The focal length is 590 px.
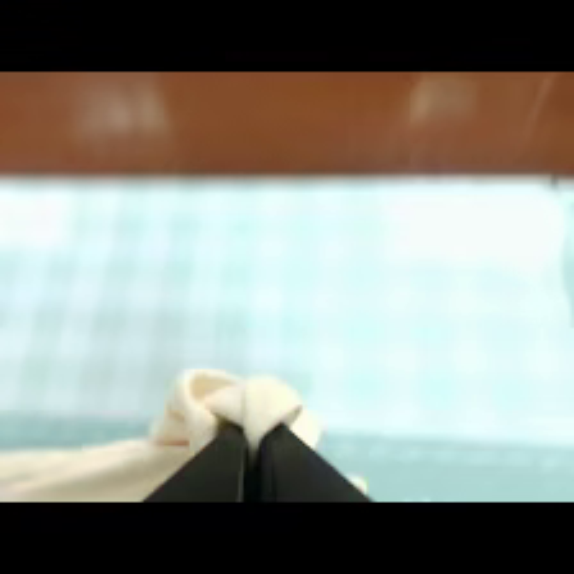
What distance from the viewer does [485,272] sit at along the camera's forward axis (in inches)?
27.45

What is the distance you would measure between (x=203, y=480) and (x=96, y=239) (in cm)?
68.5

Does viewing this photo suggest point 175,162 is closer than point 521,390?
No

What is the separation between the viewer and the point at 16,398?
693mm

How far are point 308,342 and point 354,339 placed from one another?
53 millimetres

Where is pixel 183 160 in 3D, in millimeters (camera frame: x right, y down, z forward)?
(-91, -221, 813)

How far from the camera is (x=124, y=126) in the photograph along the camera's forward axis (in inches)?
30.88

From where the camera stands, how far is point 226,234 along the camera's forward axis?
76.6 cm

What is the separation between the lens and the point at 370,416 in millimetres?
635

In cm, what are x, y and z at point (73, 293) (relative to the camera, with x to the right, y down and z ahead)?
(-22.4, -3.4, 74.9)

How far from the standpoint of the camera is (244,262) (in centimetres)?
74.2

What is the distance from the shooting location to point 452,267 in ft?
2.32

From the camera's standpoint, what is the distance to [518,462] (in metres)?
0.59

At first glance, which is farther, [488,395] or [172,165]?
[172,165]

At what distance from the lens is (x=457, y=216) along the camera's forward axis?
734 millimetres

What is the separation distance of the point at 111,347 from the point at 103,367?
2.7 cm

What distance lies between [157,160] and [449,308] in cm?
43.7

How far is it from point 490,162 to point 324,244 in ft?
0.80

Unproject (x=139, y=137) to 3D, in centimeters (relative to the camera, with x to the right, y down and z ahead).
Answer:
(-14.8, -24.8, 79.5)

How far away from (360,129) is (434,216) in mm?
147
